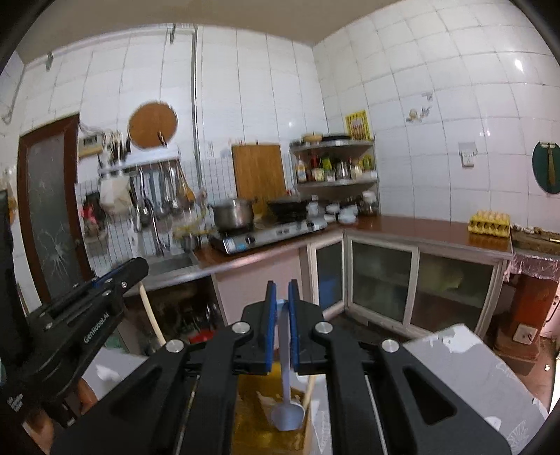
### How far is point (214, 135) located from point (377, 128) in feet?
Just about 4.4 ft.

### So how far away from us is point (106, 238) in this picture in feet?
Its depth is about 3.6 ft.

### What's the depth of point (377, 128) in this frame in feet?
Point (377, 128) sits about 5.2 ft away.

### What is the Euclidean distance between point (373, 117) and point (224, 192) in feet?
Looks like 4.6 ft.

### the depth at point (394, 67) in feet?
4.0 ft from the camera.

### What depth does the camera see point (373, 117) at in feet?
Maybe 5.2 ft.

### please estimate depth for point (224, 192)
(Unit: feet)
About 5.1 ft.

